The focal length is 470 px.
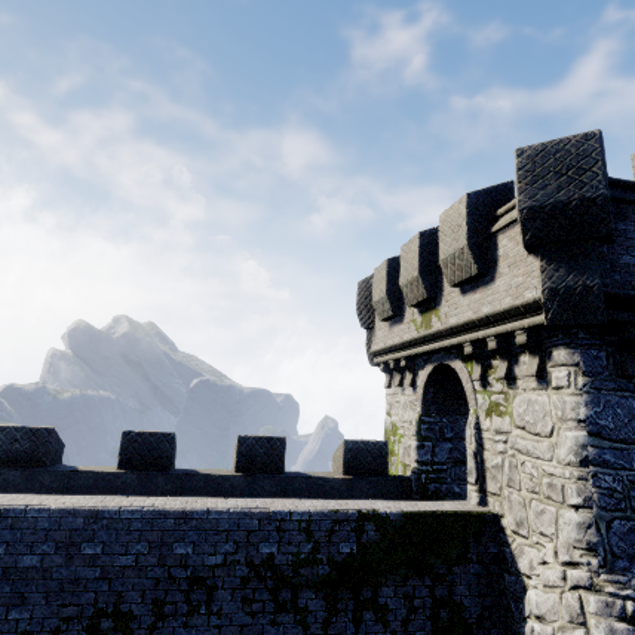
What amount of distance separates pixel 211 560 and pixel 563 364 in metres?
7.07

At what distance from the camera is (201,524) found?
8.83m

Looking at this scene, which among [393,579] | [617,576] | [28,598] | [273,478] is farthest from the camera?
[273,478]

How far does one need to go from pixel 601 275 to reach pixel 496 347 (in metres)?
2.63

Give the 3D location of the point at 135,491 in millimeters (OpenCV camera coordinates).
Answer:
(-4551, 4315, 12345)

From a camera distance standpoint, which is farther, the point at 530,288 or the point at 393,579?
the point at 393,579

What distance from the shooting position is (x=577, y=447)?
798cm

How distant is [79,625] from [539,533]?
7942 millimetres

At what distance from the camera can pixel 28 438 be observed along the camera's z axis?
484 inches

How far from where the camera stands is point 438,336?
12250mm

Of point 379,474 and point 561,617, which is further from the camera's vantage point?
point 379,474

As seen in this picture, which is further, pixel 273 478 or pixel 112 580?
pixel 273 478

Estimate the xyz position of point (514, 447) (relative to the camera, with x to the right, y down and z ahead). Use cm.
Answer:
(389, 251, 958)

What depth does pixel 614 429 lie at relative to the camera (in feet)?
25.8

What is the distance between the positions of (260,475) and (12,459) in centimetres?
616

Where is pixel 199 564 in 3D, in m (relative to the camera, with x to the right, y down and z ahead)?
(-2.06, 4.29, 8.73)

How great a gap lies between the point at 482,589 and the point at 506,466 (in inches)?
92.8

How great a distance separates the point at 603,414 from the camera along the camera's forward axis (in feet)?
25.9

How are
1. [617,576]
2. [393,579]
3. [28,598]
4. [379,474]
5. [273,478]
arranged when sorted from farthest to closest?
[379,474], [273,478], [393,579], [28,598], [617,576]

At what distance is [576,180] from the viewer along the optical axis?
7663mm

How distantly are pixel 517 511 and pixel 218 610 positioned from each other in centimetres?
574

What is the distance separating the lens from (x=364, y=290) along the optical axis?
58.7 feet

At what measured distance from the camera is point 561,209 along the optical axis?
778 cm
